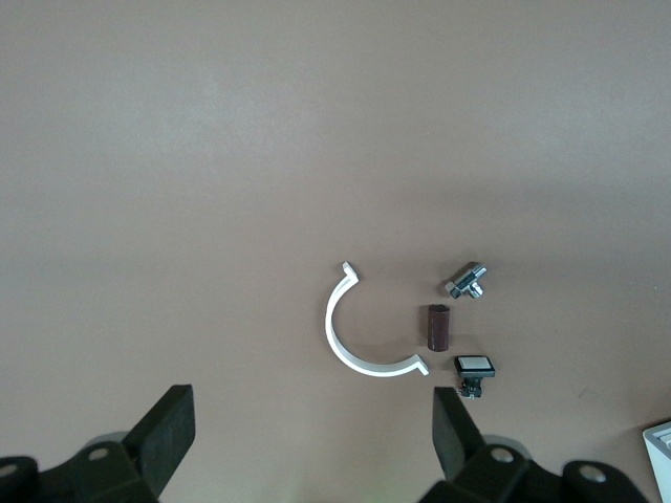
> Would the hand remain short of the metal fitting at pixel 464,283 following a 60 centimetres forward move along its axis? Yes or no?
No
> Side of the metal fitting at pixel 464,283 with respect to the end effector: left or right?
right
